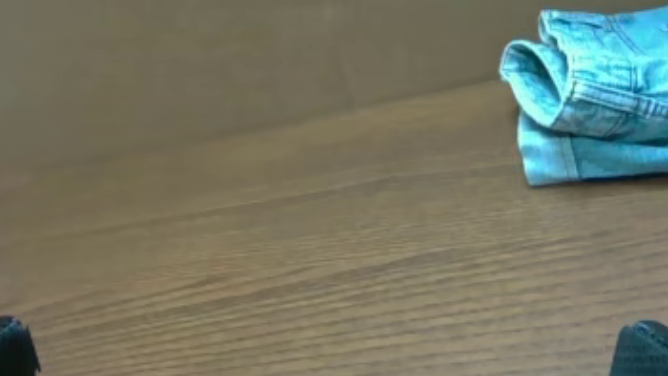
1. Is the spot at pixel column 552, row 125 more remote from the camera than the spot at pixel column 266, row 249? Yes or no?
no
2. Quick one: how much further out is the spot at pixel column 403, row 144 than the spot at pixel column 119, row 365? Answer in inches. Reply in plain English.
5.6 in behind.
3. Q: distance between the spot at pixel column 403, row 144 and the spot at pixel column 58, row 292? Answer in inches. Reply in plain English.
Somewhere around 12.3 in.
